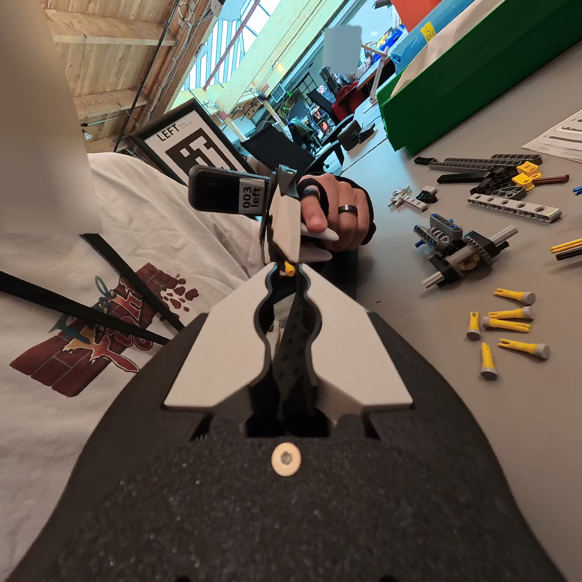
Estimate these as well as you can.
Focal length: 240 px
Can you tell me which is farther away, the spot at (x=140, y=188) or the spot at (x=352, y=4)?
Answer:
That would be the spot at (x=352, y=4).
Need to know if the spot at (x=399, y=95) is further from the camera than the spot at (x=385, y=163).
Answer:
no
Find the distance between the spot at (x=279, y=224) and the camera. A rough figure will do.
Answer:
18 cm, roughly.
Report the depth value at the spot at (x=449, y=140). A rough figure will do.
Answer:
Depth: 38 cm.
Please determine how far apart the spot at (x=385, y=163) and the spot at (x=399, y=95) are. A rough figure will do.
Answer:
Approximately 15 cm.
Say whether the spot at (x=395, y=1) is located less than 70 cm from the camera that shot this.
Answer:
no
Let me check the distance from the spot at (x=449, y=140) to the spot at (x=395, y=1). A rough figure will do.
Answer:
About 133 cm.
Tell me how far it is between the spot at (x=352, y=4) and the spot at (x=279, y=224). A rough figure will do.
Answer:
approx 659 cm
